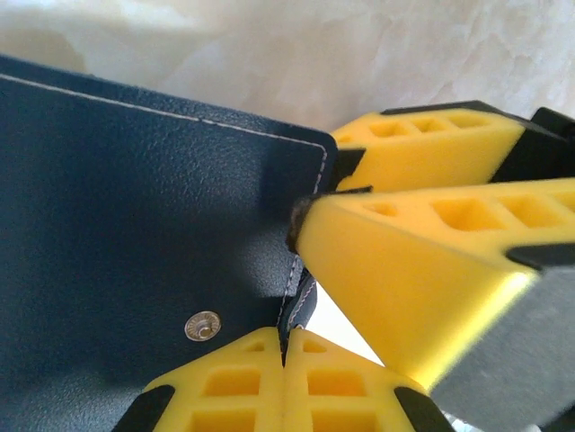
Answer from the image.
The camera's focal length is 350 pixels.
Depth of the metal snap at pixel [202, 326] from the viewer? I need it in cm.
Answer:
~8.9 cm
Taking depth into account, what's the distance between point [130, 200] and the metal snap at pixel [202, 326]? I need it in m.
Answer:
~0.038 m
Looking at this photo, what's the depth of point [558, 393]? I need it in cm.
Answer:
~7.2 cm
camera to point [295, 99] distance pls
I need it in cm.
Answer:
~11.0 cm
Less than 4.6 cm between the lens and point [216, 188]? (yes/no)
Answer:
No
